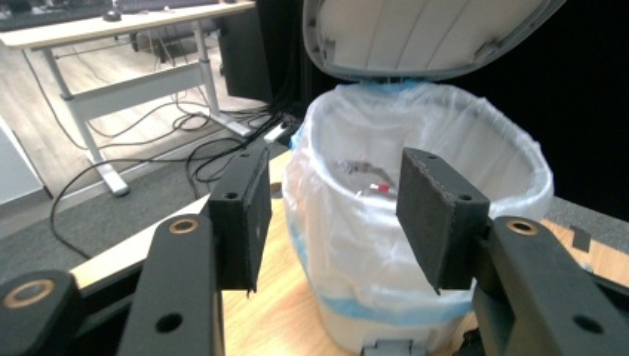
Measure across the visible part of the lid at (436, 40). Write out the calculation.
Real span ≈ 19.2 cm
Edge pixels: (304, 40), (522, 40)
Span in the image = 522 − 304 = 218 px
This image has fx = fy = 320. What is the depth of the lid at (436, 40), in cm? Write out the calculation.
Depth = focal length × real span ÷ span in the image = 320 × 19.2 ÷ 218 = 28.2 cm
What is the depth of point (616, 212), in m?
1.058
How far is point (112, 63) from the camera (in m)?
3.010
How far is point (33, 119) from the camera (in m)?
2.182
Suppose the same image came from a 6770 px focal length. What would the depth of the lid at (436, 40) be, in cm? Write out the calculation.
Depth = focal length × real span ÷ span in the image = 6770 × 19.2 ÷ 218 = 596.3 cm
